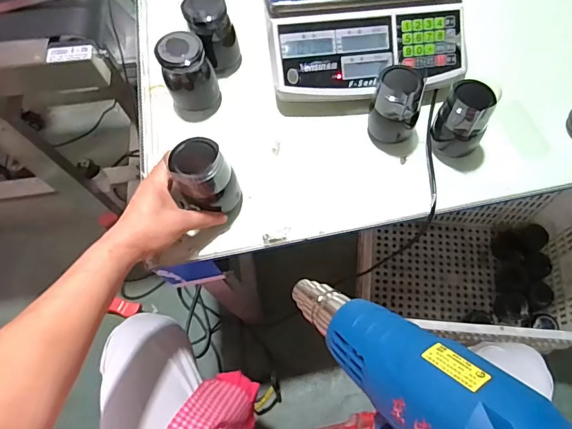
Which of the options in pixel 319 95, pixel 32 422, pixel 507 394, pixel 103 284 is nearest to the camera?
pixel 507 394

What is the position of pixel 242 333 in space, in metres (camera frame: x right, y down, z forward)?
(-0.093, 0.274, 1.007)

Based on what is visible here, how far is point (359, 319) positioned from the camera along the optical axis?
0.315m

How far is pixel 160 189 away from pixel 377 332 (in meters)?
0.299

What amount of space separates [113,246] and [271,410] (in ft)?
2.404

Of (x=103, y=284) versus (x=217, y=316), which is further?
(x=217, y=316)

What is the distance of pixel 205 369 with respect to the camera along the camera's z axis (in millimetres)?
1051

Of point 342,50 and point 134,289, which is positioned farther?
point 134,289

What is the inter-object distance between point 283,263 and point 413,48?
24.28 inches

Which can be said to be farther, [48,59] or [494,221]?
[494,221]

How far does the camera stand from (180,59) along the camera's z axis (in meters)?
0.550

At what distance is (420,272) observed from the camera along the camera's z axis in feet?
3.637

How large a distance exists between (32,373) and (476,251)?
105.9cm

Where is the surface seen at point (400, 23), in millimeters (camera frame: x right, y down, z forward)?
(156, -258, 547)

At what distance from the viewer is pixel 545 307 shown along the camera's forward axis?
39.30 inches

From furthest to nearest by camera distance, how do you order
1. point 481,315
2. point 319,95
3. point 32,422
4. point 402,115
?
point 481,315
point 319,95
point 402,115
point 32,422

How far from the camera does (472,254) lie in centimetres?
112.6

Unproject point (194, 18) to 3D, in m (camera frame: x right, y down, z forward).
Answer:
(-0.117, -0.261, 0.576)

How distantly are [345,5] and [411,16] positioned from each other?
9.0cm

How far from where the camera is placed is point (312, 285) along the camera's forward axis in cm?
38.9

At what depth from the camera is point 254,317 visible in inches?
39.73

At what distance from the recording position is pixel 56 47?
0.581 meters

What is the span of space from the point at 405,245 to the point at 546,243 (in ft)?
1.226
